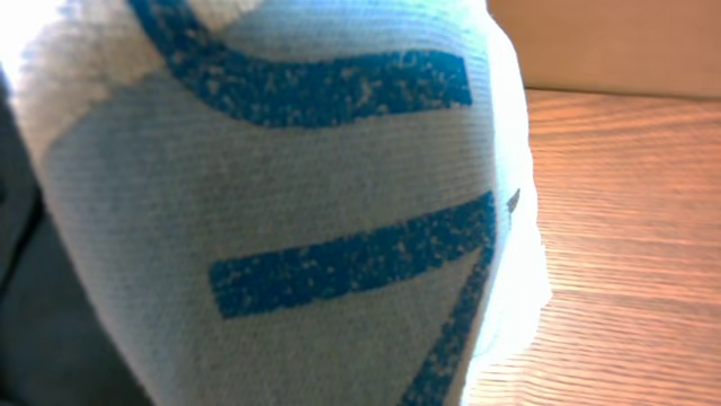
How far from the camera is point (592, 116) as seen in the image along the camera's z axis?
0.31 metres

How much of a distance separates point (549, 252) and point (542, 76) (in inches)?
5.55

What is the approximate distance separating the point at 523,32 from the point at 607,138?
0.12 m

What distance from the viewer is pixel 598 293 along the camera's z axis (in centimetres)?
27.5

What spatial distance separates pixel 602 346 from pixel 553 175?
0.13m

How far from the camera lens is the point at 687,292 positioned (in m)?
0.27

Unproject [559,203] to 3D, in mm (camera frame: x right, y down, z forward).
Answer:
(159, 0, 293)

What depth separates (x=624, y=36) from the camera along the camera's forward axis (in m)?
0.24

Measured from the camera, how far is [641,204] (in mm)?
288

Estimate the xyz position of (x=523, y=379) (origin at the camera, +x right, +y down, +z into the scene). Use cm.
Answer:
(11.9, 12.9, 26.6)

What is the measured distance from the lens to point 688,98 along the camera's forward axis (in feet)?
0.98

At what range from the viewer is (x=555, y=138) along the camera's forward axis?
30.5 centimetres

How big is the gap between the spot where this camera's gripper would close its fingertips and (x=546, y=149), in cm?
27.1

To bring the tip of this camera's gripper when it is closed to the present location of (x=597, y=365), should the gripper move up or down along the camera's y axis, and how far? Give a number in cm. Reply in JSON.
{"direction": "down", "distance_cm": 8.5}

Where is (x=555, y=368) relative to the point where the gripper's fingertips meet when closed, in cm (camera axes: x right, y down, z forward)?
(14.4, 8.7, 17.1)

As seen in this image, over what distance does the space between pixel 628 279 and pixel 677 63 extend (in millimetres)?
160

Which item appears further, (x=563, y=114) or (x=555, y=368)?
(x=563, y=114)

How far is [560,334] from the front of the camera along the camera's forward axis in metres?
0.27

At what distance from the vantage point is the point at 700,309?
0.879 ft

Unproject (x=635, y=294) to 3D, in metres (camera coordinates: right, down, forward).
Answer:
(0.207, 0.069, 0.273)

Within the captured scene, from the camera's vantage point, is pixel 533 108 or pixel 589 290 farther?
pixel 533 108

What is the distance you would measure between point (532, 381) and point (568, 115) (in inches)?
8.47

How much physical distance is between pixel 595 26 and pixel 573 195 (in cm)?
12.5

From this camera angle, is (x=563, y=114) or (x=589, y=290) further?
(x=563, y=114)
